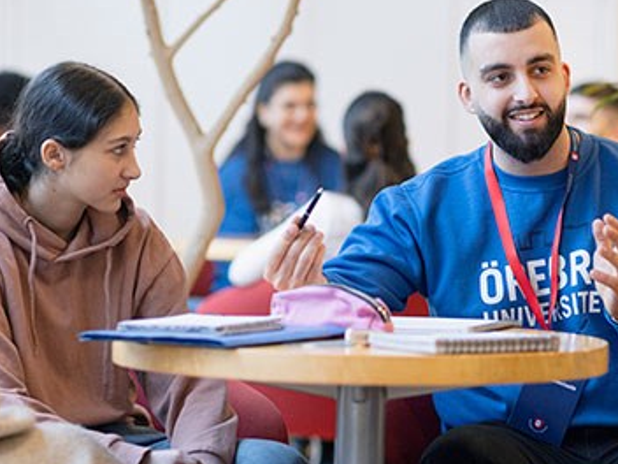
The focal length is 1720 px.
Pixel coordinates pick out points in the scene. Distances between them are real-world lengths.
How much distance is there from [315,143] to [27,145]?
3440 millimetres

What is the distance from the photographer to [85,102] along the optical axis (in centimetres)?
288

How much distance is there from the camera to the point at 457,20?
761cm

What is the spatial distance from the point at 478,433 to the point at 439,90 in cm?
492

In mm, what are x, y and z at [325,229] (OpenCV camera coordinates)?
(48, -7, 4912)

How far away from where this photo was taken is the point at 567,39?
24.9 ft

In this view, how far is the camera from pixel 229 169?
6343 mm

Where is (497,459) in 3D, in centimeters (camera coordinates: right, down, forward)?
(31, 37, 277)

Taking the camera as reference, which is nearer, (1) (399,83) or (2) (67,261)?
(2) (67,261)

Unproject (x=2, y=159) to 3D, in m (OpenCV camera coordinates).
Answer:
(-0.51, -0.12, 2.93)

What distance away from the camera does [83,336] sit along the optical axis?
8.31 feet

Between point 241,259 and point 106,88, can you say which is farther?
point 241,259

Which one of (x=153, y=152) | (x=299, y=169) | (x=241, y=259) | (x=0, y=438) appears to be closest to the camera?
(x=0, y=438)

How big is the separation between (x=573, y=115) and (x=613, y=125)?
21 cm

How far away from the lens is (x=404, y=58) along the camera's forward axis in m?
7.63

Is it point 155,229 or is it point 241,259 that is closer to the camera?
point 155,229

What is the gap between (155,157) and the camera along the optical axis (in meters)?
7.42

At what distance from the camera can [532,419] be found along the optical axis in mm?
2915

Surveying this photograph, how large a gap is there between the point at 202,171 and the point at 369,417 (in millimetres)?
1468

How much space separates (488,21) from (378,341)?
2.81 ft

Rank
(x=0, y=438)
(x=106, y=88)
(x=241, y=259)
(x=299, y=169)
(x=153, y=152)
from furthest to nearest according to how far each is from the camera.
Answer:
(x=153, y=152) > (x=299, y=169) > (x=241, y=259) > (x=106, y=88) > (x=0, y=438)

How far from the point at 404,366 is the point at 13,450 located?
1.80 ft

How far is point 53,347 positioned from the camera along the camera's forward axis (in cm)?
289
